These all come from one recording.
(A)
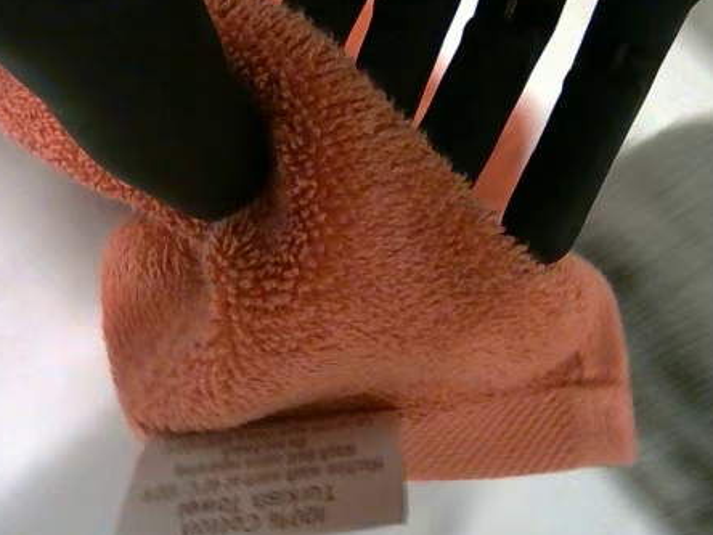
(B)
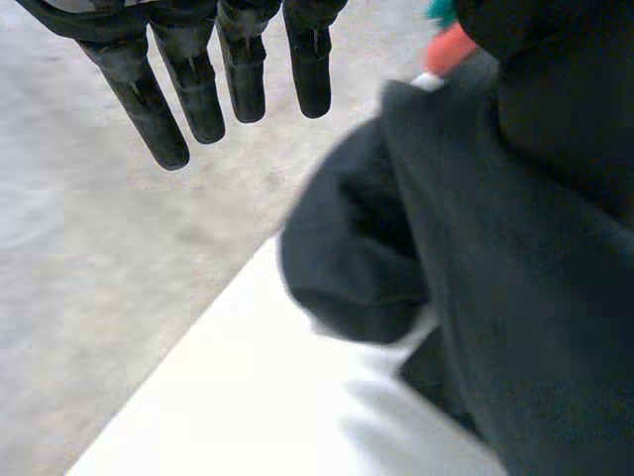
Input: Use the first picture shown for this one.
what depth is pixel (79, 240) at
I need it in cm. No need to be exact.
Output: 22 centimetres from the camera.
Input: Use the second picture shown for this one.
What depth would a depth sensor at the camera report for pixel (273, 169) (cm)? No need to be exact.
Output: Looks like 74 centimetres.
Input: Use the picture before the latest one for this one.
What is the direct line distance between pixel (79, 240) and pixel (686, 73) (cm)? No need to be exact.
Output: I get 50 centimetres.
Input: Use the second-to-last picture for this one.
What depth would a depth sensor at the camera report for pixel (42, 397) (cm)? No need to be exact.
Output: 19 centimetres, roughly.
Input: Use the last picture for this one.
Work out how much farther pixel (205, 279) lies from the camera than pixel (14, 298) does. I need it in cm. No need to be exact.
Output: My estimate is 14 centimetres.
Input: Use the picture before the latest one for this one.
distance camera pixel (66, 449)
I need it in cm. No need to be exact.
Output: Close to 19 centimetres.
